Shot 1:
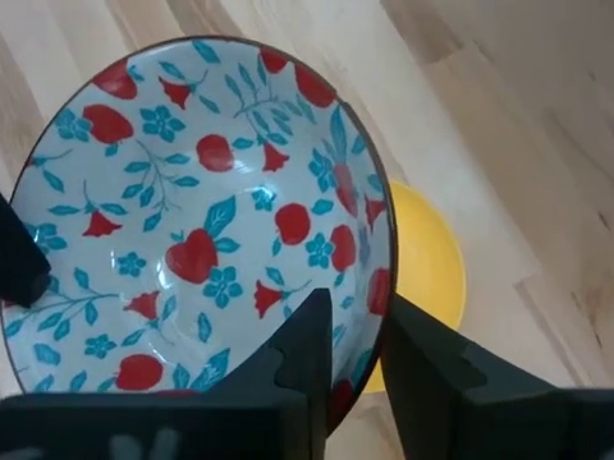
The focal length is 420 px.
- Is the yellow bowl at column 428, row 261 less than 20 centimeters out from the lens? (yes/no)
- No.
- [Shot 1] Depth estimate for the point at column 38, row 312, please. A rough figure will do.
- 13 centimeters.
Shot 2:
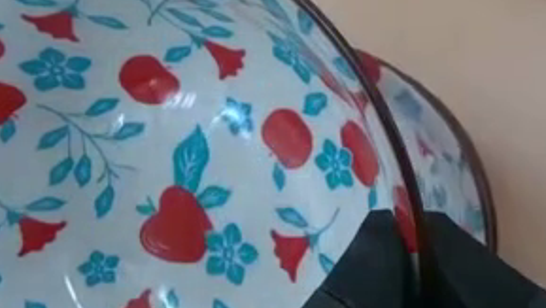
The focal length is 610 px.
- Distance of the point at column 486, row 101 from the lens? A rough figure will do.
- 23 centimeters.
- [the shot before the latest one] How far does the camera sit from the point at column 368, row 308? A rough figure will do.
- 10 centimeters.
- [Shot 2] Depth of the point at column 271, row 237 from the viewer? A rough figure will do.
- 15 centimeters.
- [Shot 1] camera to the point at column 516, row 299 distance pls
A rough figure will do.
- 25 centimeters.
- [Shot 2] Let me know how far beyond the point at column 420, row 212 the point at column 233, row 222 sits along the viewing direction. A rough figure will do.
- 7 centimeters.
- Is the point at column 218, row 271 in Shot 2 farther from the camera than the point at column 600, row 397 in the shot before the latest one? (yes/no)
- Yes.
